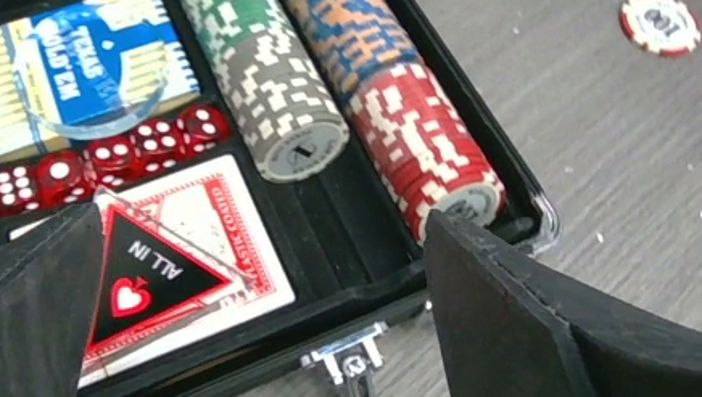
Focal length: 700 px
Input: From this vantage point, how far off is point <519, 55>?
(1) 0.909 m
(2) 0.565 m
(3) 0.351 m
Output: (3) 0.351 m
Input: between point <250, 124> and point <625, 90> which is further from camera
(1) point <250, 124>
(2) point <625, 90>
Output: (2) point <625, 90>
Input: Distance of point <625, 90> relative to point <630, 264>?
(1) 0.090 m
(2) 0.169 m
(3) 0.316 m
Output: (1) 0.090 m
Input: distance camera point <506, 293>
(1) 0.185 m
(2) 0.103 m
(3) 0.333 m
Output: (2) 0.103 m
Input: Tell me how far into the scene point <76, 76> sits, measured from the camera.
(1) 0.275 m
(2) 0.188 m
(3) 0.401 m
(4) 0.129 m
Output: (1) 0.275 m
Input: More than 0.4 m between the camera and point <630, 264>?
(1) Yes
(2) No
Output: (2) No
Input: What's the as-the-crow-flies distance from point <76, 76> to point <519, 55>?
(1) 0.211 m
(2) 0.307 m
(3) 0.446 m
Output: (1) 0.211 m
